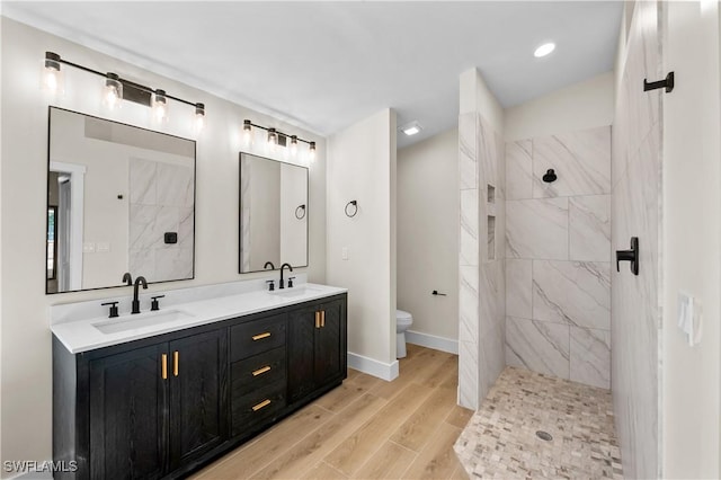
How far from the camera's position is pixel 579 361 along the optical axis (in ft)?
9.69

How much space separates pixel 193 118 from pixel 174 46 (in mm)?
500

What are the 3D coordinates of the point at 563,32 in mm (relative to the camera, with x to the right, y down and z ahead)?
(1402, -1433, 2178)

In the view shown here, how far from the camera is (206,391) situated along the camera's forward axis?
1844mm

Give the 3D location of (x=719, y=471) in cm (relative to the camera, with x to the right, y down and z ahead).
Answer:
(66, 43, 58)

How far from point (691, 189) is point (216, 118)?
2.73 m

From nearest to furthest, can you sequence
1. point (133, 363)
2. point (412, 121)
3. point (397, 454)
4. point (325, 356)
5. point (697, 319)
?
point (697, 319) < point (133, 363) < point (397, 454) < point (325, 356) < point (412, 121)

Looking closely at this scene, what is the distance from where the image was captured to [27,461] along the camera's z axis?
5.40 feet

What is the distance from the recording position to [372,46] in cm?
211

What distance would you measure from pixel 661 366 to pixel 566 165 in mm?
2525

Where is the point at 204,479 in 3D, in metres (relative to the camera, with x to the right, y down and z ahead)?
(-0.86, 1.32, 1.75)

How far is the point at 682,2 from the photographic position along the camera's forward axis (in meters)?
0.82

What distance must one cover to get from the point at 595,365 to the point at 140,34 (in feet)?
14.0

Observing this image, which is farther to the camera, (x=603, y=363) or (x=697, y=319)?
(x=603, y=363)

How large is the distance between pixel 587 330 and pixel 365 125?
2855 millimetres

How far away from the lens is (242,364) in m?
2.03

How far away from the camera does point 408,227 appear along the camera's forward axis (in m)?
4.02

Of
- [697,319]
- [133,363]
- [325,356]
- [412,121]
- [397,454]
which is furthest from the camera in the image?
[412,121]

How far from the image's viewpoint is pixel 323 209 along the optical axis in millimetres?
3473

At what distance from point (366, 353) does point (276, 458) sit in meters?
1.37

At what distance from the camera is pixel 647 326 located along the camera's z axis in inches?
48.8

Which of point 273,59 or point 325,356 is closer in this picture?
point 273,59

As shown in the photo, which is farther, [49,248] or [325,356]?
[325,356]
